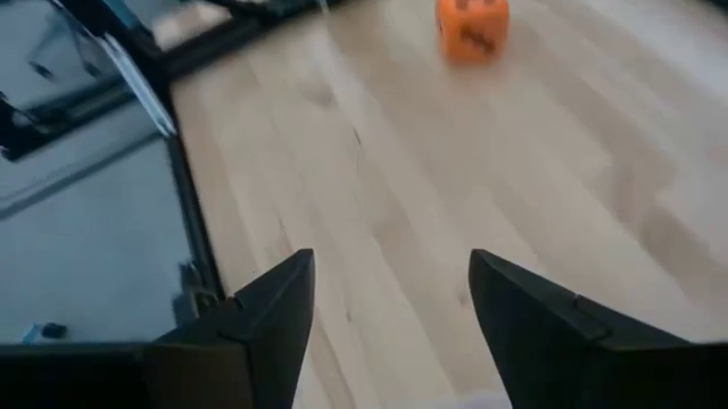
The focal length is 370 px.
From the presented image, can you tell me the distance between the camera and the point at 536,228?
1.309 ft

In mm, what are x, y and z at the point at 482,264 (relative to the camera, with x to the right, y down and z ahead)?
(32, 16, 98)

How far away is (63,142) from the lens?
2.056ft

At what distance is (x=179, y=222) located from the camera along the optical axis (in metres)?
0.503

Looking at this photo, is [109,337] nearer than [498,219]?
No

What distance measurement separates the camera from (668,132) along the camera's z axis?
1.357 feet

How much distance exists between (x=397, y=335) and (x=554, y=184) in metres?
0.242

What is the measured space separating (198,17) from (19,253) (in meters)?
1.644

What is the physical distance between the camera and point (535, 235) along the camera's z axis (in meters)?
0.396

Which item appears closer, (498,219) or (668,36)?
(498,219)

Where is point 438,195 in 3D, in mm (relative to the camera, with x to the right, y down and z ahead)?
(89, -8, 439)

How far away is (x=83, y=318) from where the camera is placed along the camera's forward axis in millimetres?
1419

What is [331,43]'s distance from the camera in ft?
1.937

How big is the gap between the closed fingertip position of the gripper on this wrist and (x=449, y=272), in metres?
0.307

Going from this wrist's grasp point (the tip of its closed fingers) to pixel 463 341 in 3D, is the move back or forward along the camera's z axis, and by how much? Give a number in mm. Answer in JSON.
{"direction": "forward", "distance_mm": 258}

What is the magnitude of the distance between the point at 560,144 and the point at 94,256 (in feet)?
5.847

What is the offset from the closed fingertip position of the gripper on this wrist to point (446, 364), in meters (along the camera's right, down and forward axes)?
(0.071, 0.140, 0.252)

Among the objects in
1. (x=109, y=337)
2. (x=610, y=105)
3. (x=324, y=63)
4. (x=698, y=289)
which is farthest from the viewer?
(x=109, y=337)

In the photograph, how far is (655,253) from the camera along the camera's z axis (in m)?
0.364

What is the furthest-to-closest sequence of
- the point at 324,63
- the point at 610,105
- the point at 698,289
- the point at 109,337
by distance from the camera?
the point at 109,337 → the point at 324,63 → the point at 610,105 → the point at 698,289

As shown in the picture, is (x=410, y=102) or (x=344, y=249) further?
(x=410, y=102)

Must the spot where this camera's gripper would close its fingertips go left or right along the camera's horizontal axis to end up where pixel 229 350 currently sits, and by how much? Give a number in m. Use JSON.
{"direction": "left", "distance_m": 0.030}

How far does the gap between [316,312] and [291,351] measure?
340 millimetres

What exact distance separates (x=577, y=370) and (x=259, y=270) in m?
0.420

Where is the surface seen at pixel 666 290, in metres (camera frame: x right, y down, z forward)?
(0.289, 0.084, 0.349)

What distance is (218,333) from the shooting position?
0.199 ft

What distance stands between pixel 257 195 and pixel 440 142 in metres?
0.250
